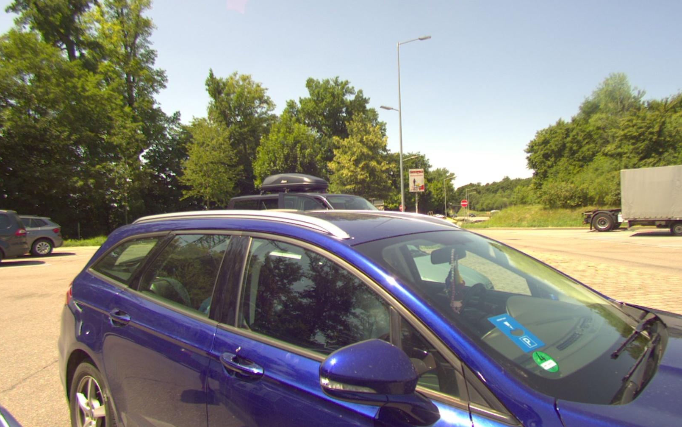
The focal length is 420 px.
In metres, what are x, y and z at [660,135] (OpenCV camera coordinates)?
(26.79, -6.35, 35.61)

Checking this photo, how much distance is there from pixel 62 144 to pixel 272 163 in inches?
579

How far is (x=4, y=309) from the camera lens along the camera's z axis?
680 centimetres

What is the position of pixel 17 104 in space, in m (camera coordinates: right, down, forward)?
(-21.51, -7.05, 27.82)

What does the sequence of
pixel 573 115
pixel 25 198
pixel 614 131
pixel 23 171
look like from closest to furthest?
pixel 23 171, pixel 25 198, pixel 614 131, pixel 573 115

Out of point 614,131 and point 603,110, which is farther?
point 603,110

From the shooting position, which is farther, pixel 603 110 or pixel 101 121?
pixel 603 110

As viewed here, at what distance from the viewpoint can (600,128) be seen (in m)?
47.6

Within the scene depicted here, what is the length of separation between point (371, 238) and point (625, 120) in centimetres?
4325

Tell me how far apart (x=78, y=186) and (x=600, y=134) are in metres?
49.5

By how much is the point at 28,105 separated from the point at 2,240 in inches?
661

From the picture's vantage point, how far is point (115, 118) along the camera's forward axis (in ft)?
104

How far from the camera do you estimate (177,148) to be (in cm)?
3887

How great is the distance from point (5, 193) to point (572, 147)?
48927 mm

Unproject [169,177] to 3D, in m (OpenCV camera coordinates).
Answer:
(-15.94, -3.20, 38.99)

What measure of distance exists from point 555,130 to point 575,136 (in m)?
2.45

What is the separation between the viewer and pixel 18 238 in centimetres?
1311

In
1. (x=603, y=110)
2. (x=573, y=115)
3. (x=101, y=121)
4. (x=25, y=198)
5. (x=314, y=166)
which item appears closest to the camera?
(x=25, y=198)

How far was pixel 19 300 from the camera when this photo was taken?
7.56 m

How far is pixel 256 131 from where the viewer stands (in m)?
50.5

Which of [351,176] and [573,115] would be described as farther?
[573,115]

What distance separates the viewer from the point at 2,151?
74.4 feet

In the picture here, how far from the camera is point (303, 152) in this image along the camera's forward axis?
35.2 m
